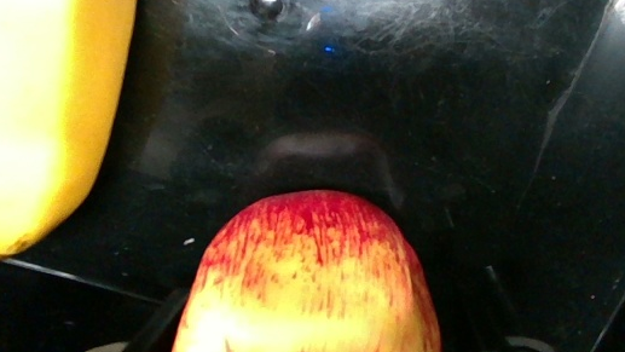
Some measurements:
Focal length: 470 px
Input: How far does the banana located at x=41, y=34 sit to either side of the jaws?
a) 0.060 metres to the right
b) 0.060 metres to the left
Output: b
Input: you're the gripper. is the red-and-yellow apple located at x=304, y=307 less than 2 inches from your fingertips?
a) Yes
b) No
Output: b
